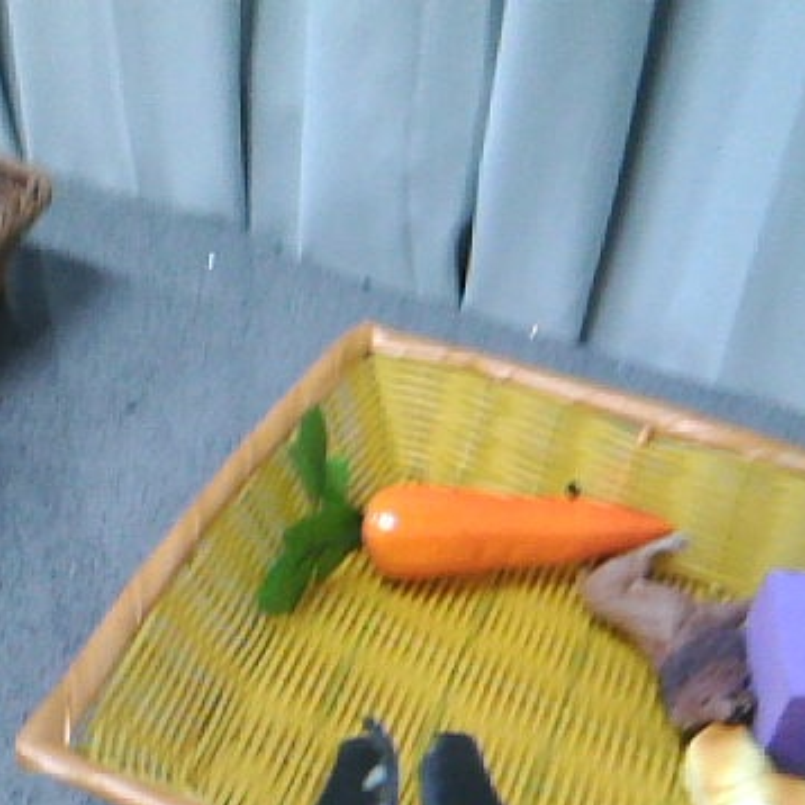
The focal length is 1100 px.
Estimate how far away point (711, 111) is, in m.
0.574
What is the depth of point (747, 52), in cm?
54.6
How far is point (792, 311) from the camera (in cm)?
60.0
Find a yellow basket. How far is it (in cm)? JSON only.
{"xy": [201, 713], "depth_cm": 41.4}
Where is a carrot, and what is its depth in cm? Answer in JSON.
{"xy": [426, 529], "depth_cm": 47.3}
